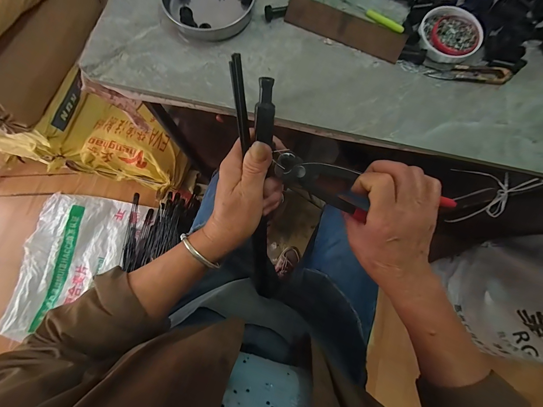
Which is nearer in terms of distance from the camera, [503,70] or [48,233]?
[503,70]

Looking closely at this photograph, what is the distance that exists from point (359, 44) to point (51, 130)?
1.073 m

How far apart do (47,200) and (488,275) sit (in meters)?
1.706

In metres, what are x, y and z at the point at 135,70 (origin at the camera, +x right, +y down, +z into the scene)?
(-0.205, -0.201, 0.385)

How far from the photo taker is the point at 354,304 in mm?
460

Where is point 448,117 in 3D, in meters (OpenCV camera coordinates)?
(0.255, -0.124, 0.369)

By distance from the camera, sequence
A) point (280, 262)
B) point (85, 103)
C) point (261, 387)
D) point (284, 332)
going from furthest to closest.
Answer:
point (85, 103) → point (280, 262) → point (284, 332) → point (261, 387)

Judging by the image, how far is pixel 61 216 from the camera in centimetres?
112.7

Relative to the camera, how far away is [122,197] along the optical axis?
3.766 ft

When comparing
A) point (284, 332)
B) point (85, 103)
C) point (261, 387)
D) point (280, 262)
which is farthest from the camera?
point (85, 103)

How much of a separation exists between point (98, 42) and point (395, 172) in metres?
0.471

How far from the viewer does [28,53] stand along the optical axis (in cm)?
83.6

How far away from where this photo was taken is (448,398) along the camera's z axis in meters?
0.263

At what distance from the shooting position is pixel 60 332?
0.237 meters

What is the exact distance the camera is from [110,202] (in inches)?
45.29

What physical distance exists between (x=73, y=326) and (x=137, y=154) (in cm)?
83.6

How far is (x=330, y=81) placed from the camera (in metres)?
0.383

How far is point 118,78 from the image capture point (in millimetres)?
382

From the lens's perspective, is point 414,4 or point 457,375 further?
point 414,4

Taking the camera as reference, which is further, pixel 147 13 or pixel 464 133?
pixel 147 13

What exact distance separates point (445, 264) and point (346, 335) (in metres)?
0.705

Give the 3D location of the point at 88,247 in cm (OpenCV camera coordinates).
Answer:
(-79.7, 19.3, 111.7)

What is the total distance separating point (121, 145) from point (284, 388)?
98.7 centimetres
